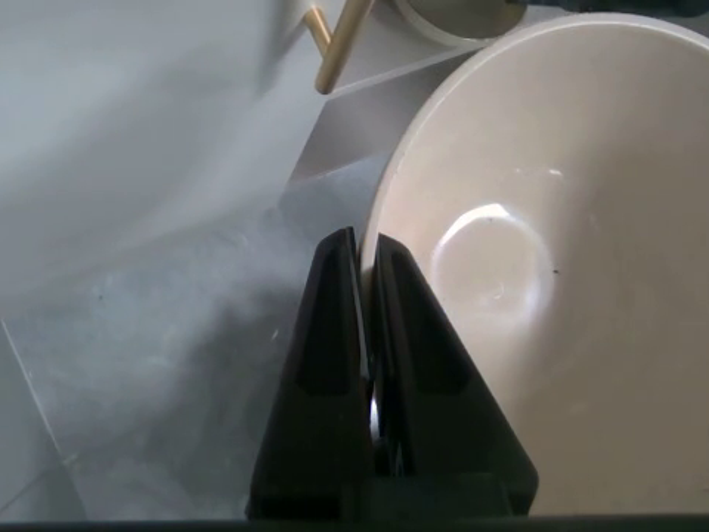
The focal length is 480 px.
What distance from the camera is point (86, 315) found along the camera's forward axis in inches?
27.84

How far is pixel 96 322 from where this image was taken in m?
0.711

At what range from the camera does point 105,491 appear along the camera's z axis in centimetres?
70.7

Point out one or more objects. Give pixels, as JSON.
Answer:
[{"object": "bowl", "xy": [594, 265]}]

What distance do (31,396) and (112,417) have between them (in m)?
0.119

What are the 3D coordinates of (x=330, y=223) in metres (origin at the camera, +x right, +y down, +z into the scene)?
(-0.044, -0.074, 0.848)

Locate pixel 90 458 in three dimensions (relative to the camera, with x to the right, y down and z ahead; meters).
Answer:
(-0.404, 0.295, 0.701)

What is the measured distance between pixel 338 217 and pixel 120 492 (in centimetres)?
56.8

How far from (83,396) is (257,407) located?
0.878 ft

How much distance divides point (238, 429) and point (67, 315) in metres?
0.321

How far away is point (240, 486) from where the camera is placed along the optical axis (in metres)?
0.773

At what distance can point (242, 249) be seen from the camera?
79.3 cm

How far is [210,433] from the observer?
0.759 meters

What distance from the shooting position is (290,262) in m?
0.818

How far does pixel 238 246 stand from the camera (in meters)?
0.791
